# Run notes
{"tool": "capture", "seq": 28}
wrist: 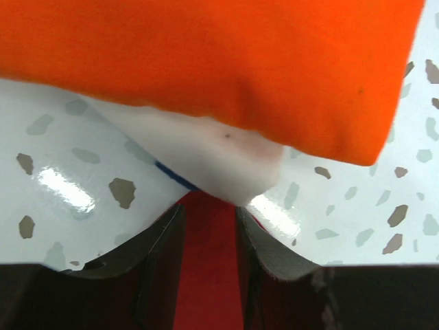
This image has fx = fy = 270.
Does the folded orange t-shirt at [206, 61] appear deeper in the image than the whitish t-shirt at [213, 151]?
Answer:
No
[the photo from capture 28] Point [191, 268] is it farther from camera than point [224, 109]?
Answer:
Yes
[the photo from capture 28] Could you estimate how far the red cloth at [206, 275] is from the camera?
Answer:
18.0cm
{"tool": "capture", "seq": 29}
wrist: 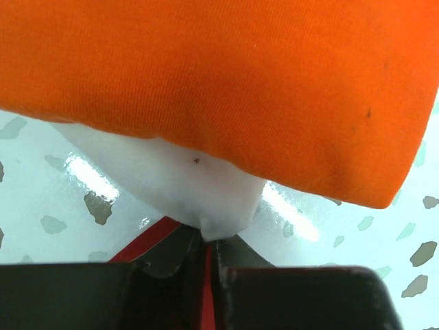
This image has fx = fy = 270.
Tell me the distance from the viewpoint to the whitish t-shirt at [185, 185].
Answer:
9.7cm
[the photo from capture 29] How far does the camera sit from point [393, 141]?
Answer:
7.9cm
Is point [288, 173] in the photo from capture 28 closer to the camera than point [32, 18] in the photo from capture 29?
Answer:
No
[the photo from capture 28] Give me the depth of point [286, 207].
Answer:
18.6cm
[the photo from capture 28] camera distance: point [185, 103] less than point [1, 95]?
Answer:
Yes
